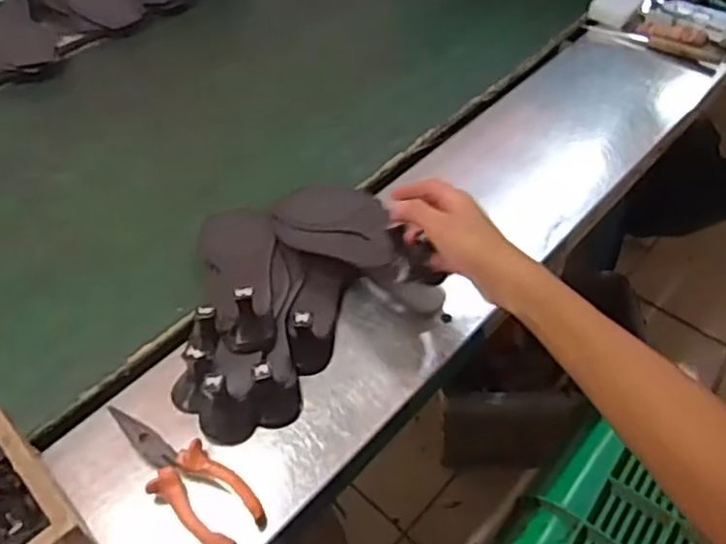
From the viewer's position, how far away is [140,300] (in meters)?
0.713

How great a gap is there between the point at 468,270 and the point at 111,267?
400mm

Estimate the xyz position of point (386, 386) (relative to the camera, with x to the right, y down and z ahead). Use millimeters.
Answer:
(21, 98, 601)

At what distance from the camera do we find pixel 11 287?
71.1cm

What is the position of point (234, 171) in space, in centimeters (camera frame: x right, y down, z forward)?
(-15.8, -12.7, 85.0)

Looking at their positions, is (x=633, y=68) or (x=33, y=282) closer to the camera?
(x=33, y=282)

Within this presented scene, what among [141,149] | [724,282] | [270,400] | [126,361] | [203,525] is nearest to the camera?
[203,525]

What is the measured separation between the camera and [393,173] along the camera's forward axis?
0.795 m

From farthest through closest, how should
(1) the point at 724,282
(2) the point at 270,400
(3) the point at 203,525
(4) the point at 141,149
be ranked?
(1) the point at 724,282 → (4) the point at 141,149 → (2) the point at 270,400 → (3) the point at 203,525

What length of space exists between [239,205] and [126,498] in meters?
0.370

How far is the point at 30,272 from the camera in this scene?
724 millimetres

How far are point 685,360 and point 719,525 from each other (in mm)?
1259

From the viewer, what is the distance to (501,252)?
0.541 metres

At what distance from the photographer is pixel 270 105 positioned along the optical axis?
35.85 inches

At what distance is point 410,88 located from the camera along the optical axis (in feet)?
2.938

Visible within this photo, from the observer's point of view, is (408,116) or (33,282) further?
(408,116)

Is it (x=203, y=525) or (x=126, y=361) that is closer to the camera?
(x=203, y=525)

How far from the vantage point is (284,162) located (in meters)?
0.855

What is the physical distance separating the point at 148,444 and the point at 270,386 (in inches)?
4.20

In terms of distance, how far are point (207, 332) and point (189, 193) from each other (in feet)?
0.847

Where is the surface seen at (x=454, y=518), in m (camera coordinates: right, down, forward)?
(0.174, 0.456, 1.311)

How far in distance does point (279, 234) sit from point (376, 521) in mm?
787

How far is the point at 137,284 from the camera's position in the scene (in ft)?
2.381
